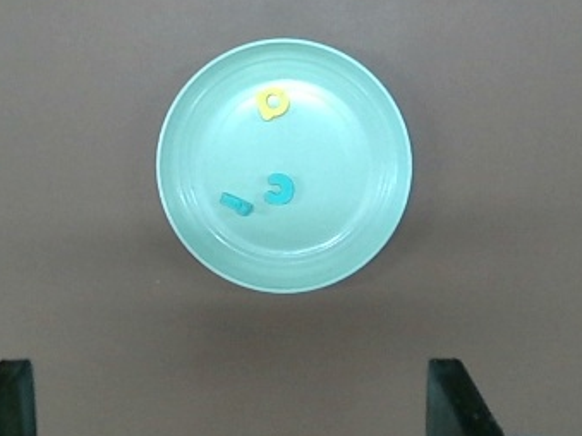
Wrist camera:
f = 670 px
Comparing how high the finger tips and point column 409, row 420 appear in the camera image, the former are higher.
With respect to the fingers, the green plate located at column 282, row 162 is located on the right.
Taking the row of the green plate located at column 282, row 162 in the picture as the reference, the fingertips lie below it.
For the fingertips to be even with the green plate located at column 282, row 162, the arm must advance 0.372 metres.
